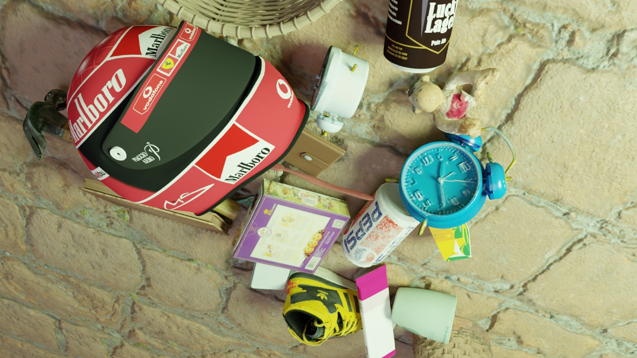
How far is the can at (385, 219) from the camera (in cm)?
70.6
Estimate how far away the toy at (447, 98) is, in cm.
55.8
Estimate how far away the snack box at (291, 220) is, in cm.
72.7
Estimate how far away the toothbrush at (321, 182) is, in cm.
69.0
